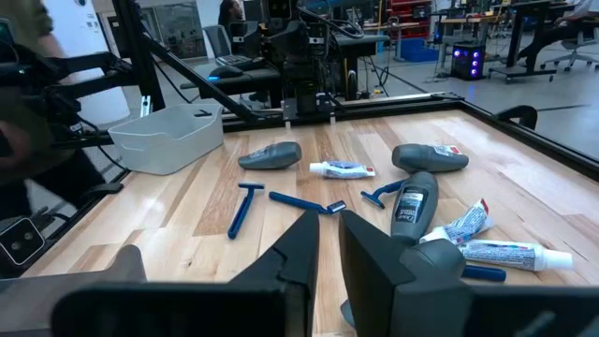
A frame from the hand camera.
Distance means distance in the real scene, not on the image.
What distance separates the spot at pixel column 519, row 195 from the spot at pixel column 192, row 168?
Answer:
525 mm
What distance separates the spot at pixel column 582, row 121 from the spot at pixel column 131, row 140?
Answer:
3731 mm
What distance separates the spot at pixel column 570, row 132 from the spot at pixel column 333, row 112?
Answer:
2959 mm
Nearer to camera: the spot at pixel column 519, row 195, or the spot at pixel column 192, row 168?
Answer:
the spot at pixel column 519, row 195
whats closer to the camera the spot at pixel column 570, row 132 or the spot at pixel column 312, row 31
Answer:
the spot at pixel column 312, row 31
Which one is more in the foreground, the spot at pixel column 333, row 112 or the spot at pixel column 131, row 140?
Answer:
the spot at pixel column 131, row 140
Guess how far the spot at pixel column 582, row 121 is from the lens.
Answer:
2805 mm
